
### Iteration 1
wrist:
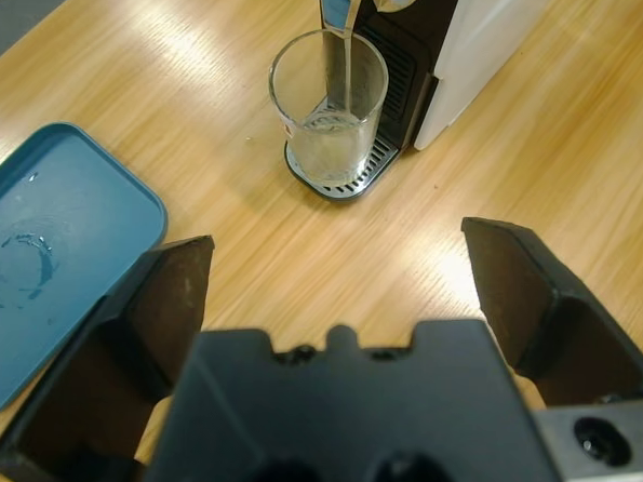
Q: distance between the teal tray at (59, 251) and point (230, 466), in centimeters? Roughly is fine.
The Euclidean distance from the teal tray at (59, 251) to point (230, 466) measures 34 cm.
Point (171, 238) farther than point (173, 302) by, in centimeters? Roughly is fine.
The camera's distance to point (171, 238) is greater than its distance to point (173, 302) by 20 cm.
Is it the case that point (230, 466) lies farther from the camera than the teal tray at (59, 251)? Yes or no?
No.
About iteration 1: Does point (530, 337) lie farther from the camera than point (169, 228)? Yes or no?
No.

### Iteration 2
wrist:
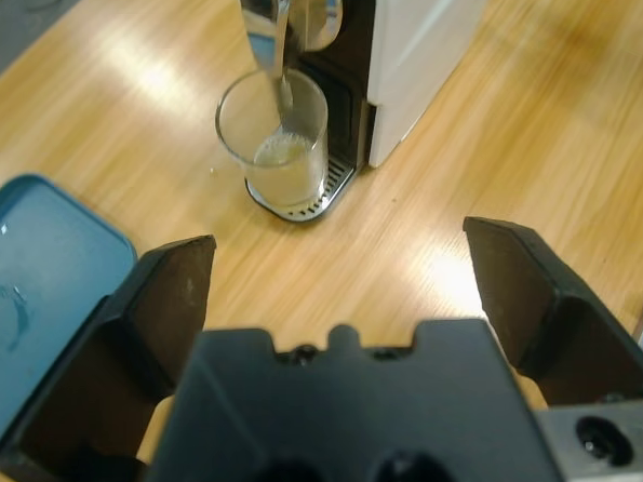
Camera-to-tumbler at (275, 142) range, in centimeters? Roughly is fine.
The tumbler at (275, 142) sits 30 cm from the camera.
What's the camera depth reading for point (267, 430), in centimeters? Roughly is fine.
From where the picture was taken, point (267, 430) is about 4 cm away.
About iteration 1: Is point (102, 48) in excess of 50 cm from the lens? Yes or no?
No.
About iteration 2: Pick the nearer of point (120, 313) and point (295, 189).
Checking point (120, 313) against point (295, 189), the one with less depth is point (120, 313).
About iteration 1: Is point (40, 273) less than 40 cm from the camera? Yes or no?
Yes.
